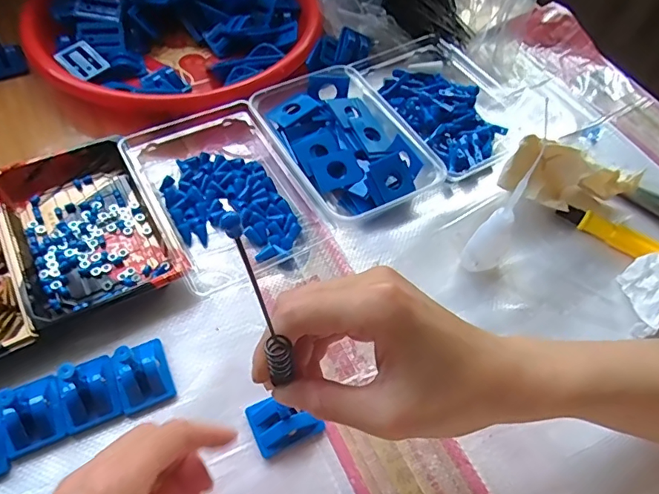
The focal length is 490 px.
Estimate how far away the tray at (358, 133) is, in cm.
43.6
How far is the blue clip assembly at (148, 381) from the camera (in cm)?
32.3
